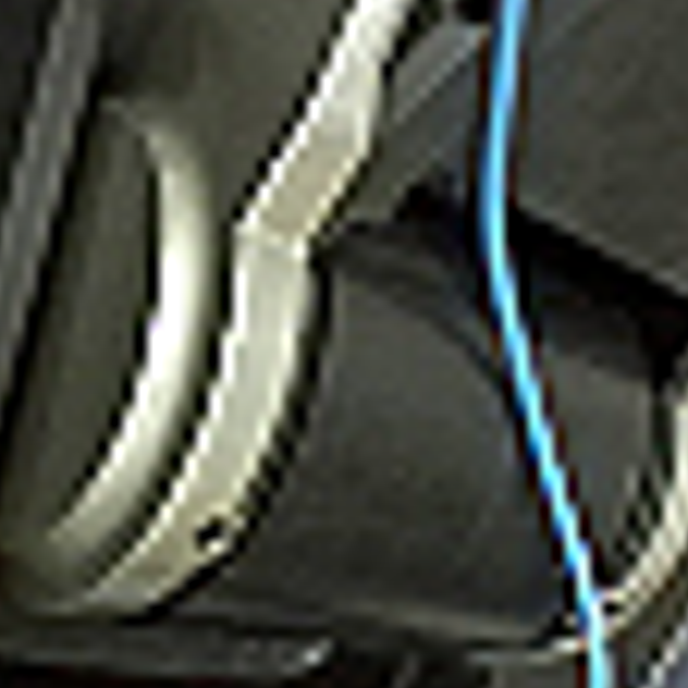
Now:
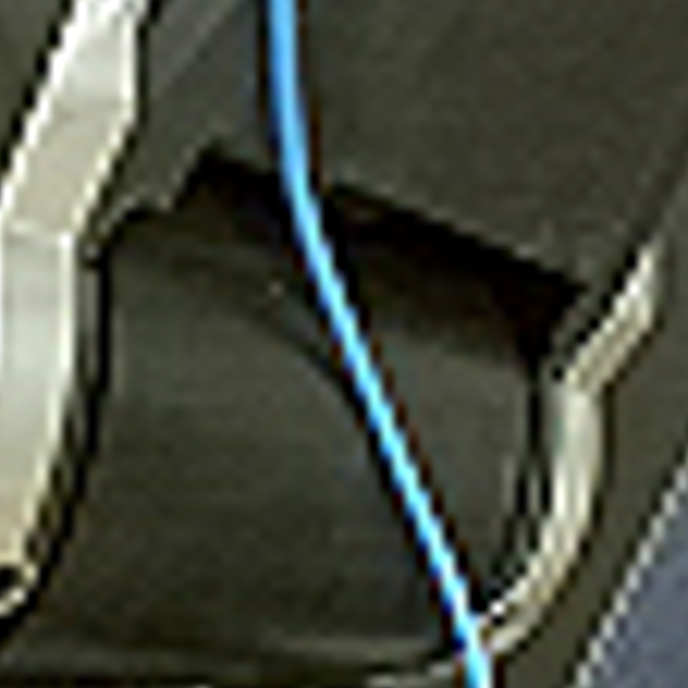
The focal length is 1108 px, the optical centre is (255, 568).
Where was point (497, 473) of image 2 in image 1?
[621, 479]
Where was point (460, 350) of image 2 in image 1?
[601, 363]
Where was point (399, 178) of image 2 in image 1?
[569, 207]
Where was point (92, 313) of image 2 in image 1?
[312, 308]
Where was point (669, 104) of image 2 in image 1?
out of view
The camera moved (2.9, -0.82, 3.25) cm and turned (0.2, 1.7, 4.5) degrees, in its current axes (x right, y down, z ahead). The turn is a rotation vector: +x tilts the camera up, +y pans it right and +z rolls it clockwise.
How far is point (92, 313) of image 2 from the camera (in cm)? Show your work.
Same point in image 1: (312, 308)
Lens distortion: small
Corrected for the turn = (312, 308) rotated by (-0.2, -1.7, -4.5) degrees = (259, 310)
Shift in x = 259 - 92 = 167 px
Pixels from centre = 259 - 255 = 4 px
Depth = (focal length * move right - pixels from centre * move ahead) / shift = (1108 * 2.9 - 4 * 3.25) / 167 = (3213.2 - 13) / 167 = 3200.2 / 167 = 19.2 cm
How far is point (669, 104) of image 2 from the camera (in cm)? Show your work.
Same point in image 1: out of view, so can't triangulate
Depth by eye ≈ 22.3 cm
